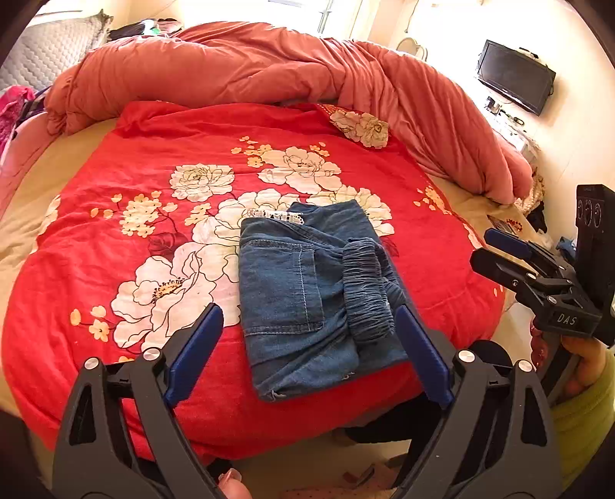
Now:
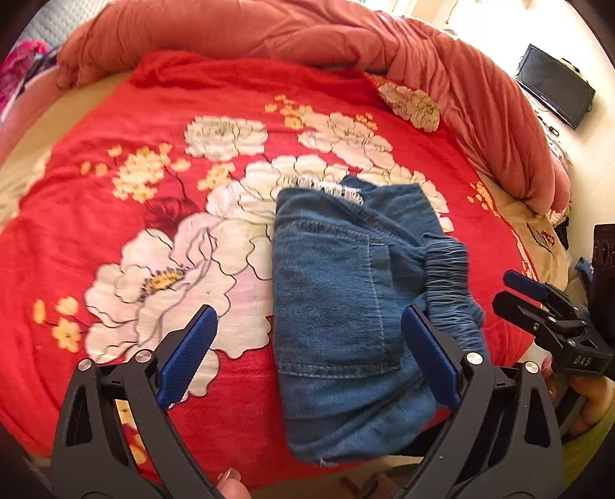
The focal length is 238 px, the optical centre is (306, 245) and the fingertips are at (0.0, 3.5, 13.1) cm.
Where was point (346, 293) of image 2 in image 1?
[282, 281]
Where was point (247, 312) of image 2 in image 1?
[224, 303]
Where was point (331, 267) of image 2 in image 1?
[274, 267]
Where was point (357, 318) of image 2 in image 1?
[289, 295]
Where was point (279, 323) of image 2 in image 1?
[242, 304]
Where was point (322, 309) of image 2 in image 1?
[267, 292]
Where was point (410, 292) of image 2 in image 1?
[333, 279]
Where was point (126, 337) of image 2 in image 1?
[144, 327]
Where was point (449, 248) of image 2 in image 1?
[358, 246]
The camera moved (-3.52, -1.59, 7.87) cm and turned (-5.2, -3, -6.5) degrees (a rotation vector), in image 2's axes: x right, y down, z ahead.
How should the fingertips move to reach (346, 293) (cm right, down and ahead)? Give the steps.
In image 1: (282, 281)
Lens distortion: small
With the camera's turn undone = (282, 281) rotated by (5.2, 3, 6.5) degrees = (292, 257)
Disparity in x = 292 - 346 = -54 px
Pixels from centre = 292 - 306 = -14 px
Depth = (focal length * move right - pixels from centre * move ahead) / disparity = (238 * (-3.52) - (-14) * 7.87) / (-54) = (-837.76 - (-110.18)) / (-54) = -727.58 / (-54) = 13.5 cm
Right of the camera = (x - centre x) * depth / focal length = (346 - 306) * 13.5 / 238 = 2.3 cm
Down from the camera = (y - centre y) * depth / focal length = (293 - 245) * 13.5 / 238 = 2.7 cm
Offset = (right, down, depth) - fingertips = (2.3, 2.7, 13.5) - (0.0, 3.5, 13.1) = (2.3, -0.8, 0.4) cm
Would the fingertips close on that exact spot? maybe
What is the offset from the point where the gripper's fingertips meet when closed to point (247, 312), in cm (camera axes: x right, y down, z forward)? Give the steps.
In image 1: (224, 303)
Lens distortion: small
With the camera's turn undone = (224, 303) rotated by (5.2, 3, 6.5) degrees = (234, 271)
Disparity in y = 271 - 312 = -41 px
Pixels from centre = 271 - 245 = 26 px
Depth = (focal length * move down - pixels from centre * move ahead) / disparity = (238 * (-1.59) - 26 * 7.87) / (-41) = (-378.42 - 204.62) / (-41) = -583.04 / (-41) = 14.2 cm
Right of the camera ≈ -3.7 cm
Down from the camera ≈ 4.2 cm
Offset = (right, down, depth) - fingertips = (-3.7, 4.2, 14.2) - (0.0, 3.5, 13.1) = (-3.7, 0.7, 1.1) cm
Would the fingertips close on that exact spot? maybe
